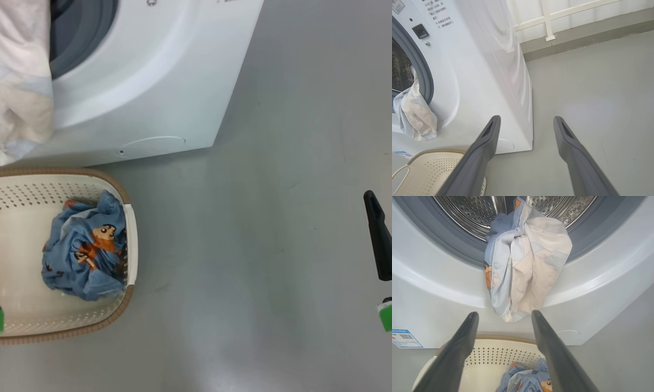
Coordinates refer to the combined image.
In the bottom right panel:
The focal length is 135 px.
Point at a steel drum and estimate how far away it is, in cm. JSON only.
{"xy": [465, 210], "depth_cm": 40.9}
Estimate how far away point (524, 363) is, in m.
0.348
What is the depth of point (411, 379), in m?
0.330
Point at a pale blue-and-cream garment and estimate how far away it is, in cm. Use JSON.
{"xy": [525, 267], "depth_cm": 19.2}
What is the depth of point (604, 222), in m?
0.171
